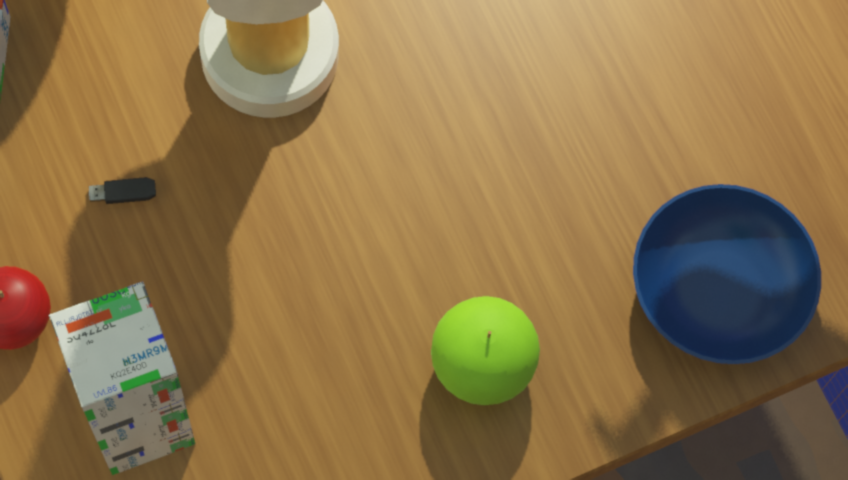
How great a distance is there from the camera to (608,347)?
1593 millimetres

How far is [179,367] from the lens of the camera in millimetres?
1574

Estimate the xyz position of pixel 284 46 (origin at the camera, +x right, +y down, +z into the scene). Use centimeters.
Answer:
(-10.6, -14.6, 157.7)

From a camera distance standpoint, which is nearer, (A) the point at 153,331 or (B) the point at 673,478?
(A) the point at 153,331

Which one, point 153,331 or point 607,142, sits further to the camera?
point 607,142

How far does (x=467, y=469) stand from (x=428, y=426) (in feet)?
0.144

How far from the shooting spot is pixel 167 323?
158.5 cm

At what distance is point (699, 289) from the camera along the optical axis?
160.7cm

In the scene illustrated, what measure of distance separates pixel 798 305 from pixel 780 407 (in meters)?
0.827

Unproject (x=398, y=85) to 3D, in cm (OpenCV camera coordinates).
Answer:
(-2.0, -12.3, 165.8)

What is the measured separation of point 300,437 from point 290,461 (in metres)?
0.020

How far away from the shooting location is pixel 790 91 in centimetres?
167.0

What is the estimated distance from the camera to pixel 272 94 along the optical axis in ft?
5.293

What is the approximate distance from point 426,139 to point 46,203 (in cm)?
30.0

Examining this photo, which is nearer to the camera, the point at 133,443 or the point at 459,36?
the point at 133,443

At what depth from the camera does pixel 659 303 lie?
62.74 inches

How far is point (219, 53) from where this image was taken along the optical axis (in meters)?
1.623
